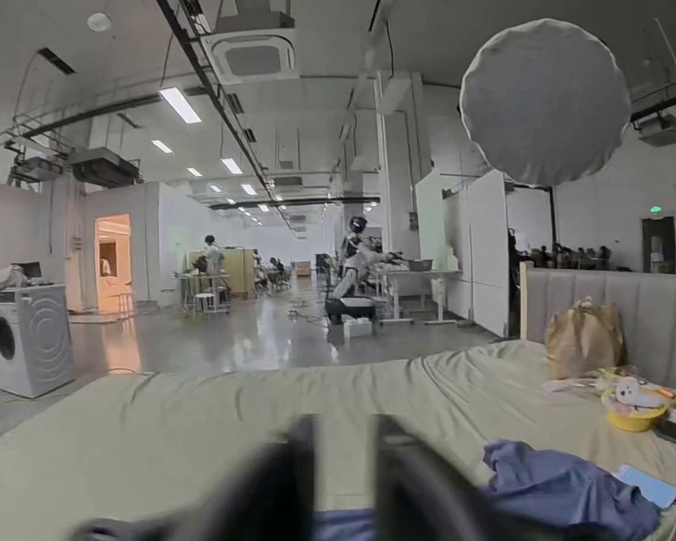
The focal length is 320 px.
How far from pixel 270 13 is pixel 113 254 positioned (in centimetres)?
628.2

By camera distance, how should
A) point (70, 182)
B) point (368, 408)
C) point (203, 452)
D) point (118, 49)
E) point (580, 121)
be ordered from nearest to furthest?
point (203, 452), point (368, 408), point (580, 121), point (118, 49), point (70, 182)

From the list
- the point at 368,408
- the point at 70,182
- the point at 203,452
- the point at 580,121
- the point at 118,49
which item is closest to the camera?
the point at 203,452

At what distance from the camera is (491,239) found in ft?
10.291

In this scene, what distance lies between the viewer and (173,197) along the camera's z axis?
6874 millimetres

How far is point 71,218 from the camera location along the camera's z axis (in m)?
5.621

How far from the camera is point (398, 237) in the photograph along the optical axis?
6131 mm

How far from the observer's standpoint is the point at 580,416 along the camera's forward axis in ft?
2.036

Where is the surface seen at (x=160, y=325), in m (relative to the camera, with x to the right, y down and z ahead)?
(-2.960, 0.895, 4.768)

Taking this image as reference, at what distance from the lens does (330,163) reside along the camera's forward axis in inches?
320.37

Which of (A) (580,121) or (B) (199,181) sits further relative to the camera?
(B) (199,181)

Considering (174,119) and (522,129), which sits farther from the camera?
(174,119)

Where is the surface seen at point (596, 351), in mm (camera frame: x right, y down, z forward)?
(831, 256, 785)

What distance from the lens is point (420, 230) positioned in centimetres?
490.1

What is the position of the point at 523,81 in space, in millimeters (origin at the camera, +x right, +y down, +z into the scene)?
(799, -828, 1080)

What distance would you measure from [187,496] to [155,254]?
6977 millimetres

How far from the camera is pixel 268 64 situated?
318.6cm

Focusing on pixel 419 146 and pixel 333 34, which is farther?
pixel 419 146

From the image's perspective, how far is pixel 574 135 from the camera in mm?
1131

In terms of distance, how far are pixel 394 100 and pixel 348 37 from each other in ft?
5.793

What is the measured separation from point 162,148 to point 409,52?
19.876 feet

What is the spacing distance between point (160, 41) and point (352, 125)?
186.13 inches

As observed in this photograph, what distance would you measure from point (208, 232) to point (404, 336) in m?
5.821
